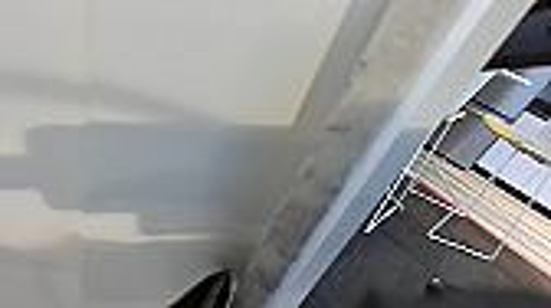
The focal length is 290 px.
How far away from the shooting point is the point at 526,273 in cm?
204.9

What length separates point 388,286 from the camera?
148.9cm

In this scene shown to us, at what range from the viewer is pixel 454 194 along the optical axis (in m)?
2.576

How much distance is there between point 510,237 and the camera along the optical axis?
87.42 inches

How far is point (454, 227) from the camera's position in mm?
2208

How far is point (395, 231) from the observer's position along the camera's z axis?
6.192 feet

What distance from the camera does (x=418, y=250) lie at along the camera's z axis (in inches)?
71.23

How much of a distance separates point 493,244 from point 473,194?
18.86 inches

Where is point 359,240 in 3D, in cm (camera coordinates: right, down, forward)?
(50.2, 45.2, 168.6)

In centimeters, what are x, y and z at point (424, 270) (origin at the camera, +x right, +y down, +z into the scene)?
(88.3, 62.5, 168.8)

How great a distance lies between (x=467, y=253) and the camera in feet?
6.510

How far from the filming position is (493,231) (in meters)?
2.323

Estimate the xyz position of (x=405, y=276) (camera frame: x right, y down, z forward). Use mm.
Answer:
(723, 623, 1588)

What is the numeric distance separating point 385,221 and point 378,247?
11.21 inches
